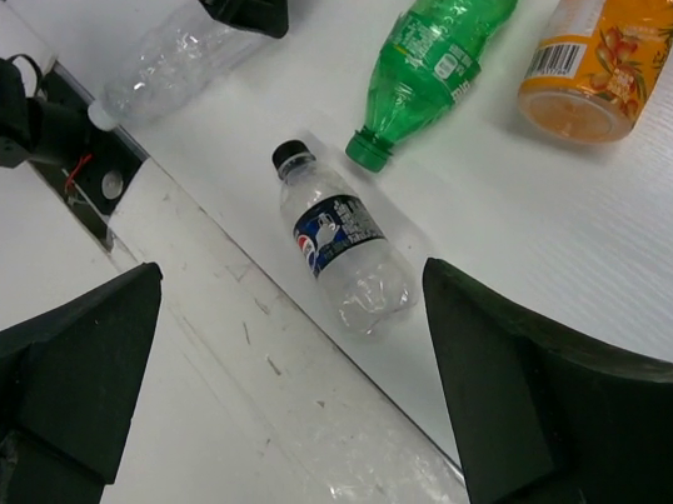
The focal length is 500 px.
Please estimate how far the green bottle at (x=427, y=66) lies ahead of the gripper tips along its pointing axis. Approximately 18.1 cm
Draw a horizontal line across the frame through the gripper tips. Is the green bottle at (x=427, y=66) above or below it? Above
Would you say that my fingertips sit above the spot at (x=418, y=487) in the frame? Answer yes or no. Yes
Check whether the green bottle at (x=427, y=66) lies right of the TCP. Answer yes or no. Yes
